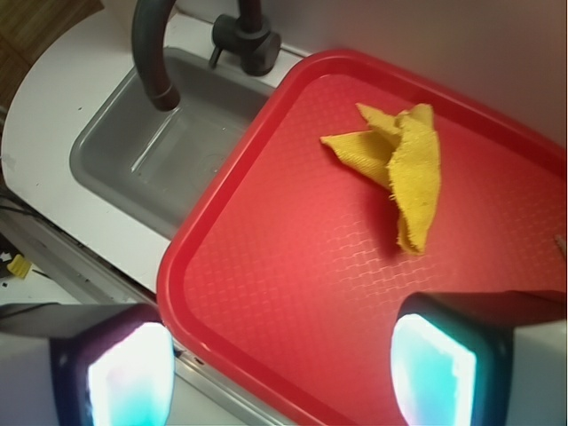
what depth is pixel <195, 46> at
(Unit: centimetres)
about 32.5 centimeters
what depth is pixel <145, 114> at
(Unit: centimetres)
about 34.4 centimeters
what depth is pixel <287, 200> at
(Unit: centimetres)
about 25.9 centimeters
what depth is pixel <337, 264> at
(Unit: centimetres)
about 24.0 centimeters
